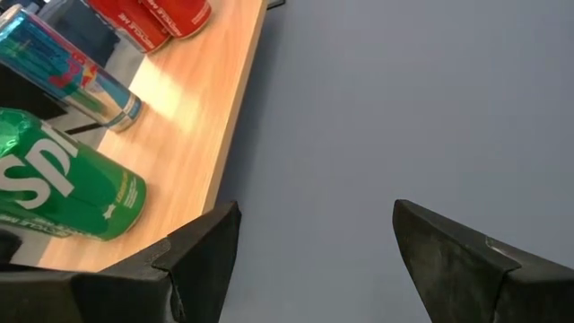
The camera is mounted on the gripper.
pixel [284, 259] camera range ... 0.227 metres
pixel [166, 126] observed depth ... 0.310 metres
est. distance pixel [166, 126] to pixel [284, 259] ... 0.191 metres
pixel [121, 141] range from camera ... 0.333 metres
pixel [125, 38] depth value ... 0.390 metres
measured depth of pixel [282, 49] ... 0.373 metres
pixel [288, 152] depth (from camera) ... 0.284 metres
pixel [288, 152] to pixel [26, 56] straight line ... 0.248 metres
